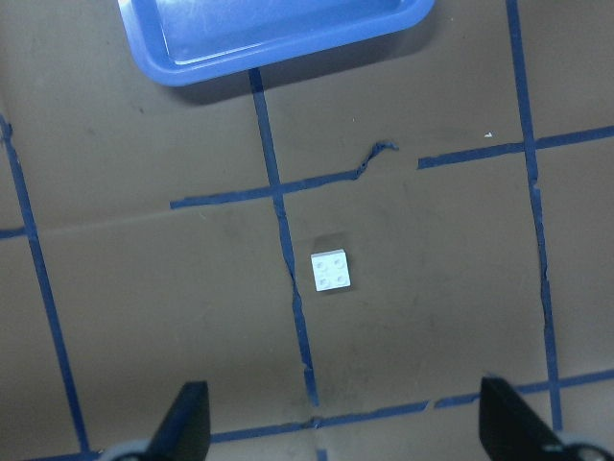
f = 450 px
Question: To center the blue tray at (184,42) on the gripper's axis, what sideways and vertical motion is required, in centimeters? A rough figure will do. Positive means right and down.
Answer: -13, -20

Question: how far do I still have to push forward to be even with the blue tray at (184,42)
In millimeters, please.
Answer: 259

